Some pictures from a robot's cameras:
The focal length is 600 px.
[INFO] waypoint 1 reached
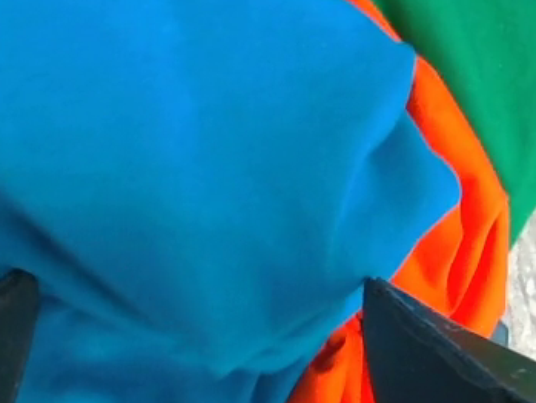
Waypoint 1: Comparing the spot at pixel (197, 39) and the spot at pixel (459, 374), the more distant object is the spot at pixel (197, 39).
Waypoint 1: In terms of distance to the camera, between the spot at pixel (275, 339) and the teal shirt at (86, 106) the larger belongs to the spot at pixel (275, 339).
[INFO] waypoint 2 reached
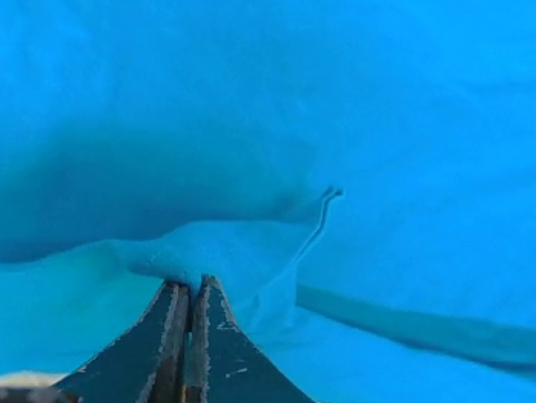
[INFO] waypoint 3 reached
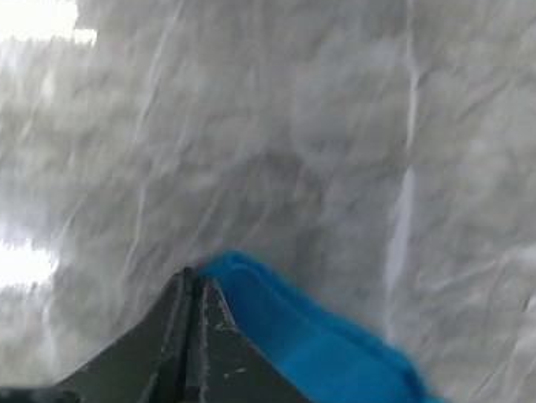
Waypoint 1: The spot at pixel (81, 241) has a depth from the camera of 13 cm.
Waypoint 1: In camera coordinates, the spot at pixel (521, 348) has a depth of 35 cm.
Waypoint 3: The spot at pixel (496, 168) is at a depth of 16 cm.
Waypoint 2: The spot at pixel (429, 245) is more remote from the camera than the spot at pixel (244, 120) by 7 cm.
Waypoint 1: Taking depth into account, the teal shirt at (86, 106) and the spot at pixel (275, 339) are 7 cm apart.
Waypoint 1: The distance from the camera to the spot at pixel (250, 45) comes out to 14 cm.
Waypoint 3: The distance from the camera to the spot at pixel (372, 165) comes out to 15 cm.
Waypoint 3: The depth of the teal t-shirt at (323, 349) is 16 cm.
